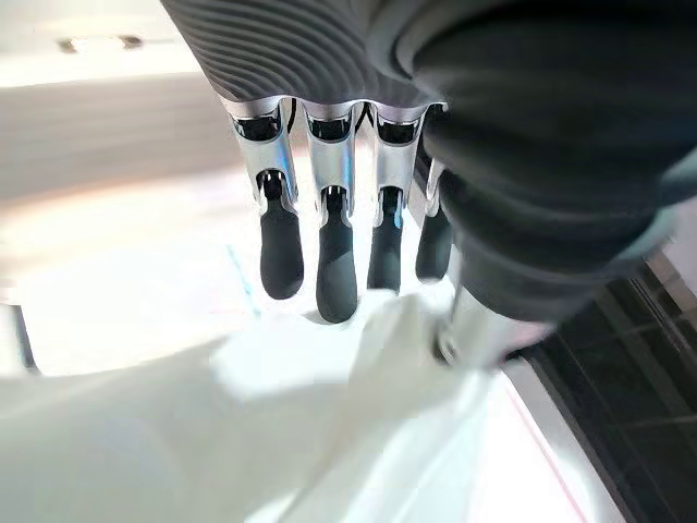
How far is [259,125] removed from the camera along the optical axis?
0.387ft

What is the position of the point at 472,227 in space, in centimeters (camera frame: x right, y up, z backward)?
(2.5, 1.2, -7.4)

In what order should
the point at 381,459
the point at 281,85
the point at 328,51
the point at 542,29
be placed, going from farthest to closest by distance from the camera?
the point at 381,459
the point at 281,85
the point at 328,51
the point at 542,29

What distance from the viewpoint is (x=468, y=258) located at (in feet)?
0.268

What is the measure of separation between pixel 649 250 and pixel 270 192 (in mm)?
133

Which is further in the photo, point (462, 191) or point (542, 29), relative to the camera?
point (462, 191)

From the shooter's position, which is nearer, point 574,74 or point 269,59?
point 574,74

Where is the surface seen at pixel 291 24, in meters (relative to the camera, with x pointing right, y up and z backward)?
(-0.013, 0.050, -0.066)

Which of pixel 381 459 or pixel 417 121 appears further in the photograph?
pixel 381 459

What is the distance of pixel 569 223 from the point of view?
0.215 ft

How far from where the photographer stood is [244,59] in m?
0.081

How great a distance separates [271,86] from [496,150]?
0.080m

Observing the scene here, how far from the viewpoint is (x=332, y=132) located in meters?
0.130

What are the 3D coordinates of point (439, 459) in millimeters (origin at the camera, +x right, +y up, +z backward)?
(45, -96, -186)

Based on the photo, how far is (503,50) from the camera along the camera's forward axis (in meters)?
0.050

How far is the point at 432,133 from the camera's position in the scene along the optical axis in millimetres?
67

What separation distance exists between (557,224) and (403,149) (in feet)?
0.306

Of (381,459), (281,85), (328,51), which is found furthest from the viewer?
(381,459)

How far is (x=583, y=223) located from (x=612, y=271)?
1.5cm

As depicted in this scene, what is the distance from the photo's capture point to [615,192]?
5.6 centimetres

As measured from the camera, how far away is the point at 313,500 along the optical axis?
0.174 m

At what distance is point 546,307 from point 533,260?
0.076ft

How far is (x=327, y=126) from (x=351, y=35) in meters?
0.061
